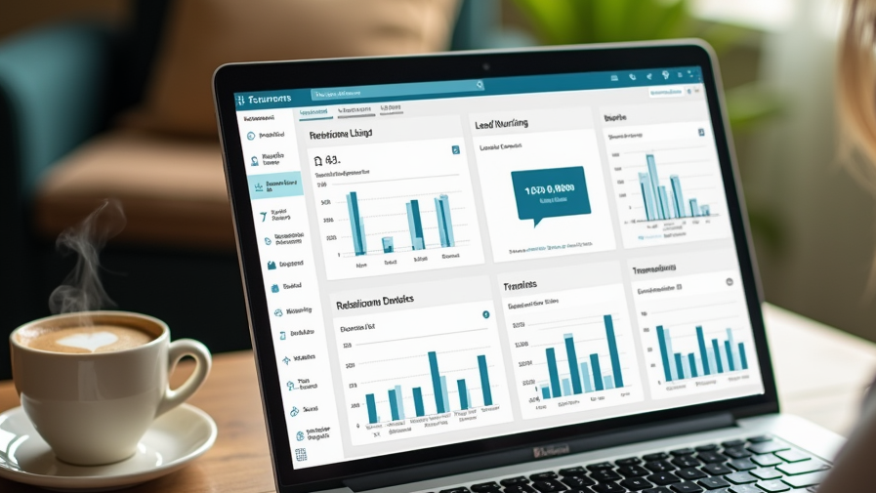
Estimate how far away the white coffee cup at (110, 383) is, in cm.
88.9
